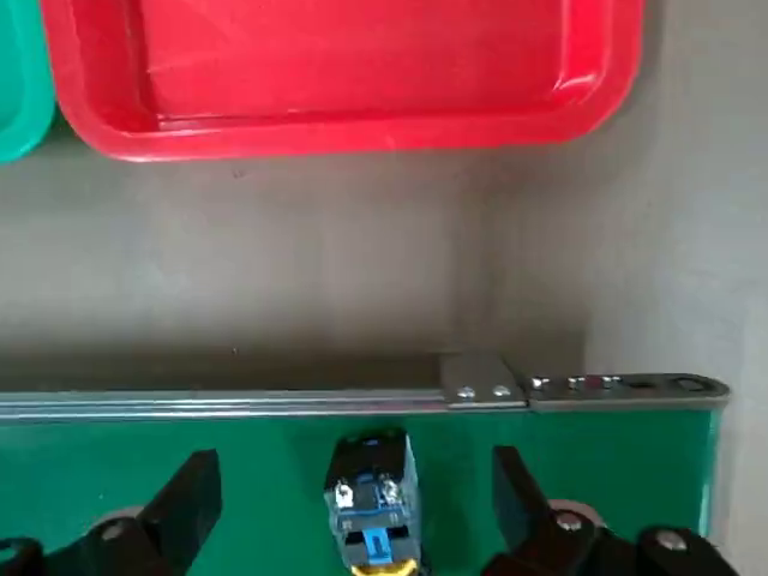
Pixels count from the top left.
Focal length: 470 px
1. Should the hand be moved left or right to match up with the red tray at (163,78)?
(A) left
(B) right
A
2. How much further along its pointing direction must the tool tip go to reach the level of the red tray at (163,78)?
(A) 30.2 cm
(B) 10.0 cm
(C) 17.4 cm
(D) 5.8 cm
B
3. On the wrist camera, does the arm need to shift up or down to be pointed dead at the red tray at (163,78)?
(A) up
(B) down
A
